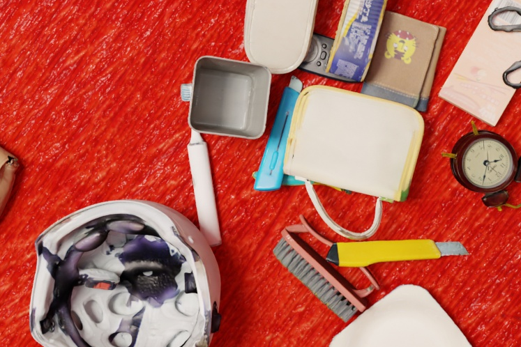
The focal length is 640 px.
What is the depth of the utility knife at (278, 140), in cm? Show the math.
Edge pixels: (299, 80), (260, 190)
True span across the line of sight ≈ 15.4 cm
Apparent span = sqrt((299 - 260)^2 + (190 - 80)^2) = 117 px
Distance = focal length * true span / apparent span = 640 * 15.4 / 117 = 84.2 cm
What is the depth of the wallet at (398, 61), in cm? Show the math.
Edge pixels: (417, 19), (393, 101)
True span across the line of sight ≈ 11.0 cm
Apparent span = sqrt((417 - 393)^2 + (101 - 19)^2) = 85 px
Distance = focal length * true span / apparent span = 640 * 11.0 / 85 = 82.8 cm
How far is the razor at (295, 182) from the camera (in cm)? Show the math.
Edge pixels: (251, 177), (339, 188)
True span across the line of sight ≈ 11.7 cm
Apparent span = sqrt((339 - 251)^2 + (188 - 177)^2) = 89 px
Distance = focal length * true span / apparent span = 640 * 11.7 / 89 = 84.1 cm
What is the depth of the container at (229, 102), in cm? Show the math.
Edge pixels: (190, 92), (268, 101)
True span across the line of sight ≈ 9.8 cm
Apparent span = sqrt((268 - 190)^2 + (101 - 92)^2) = 79 px
Distance = focal length * true span / apparent span = 640 * 9.8 / 79 = 79.4 cm
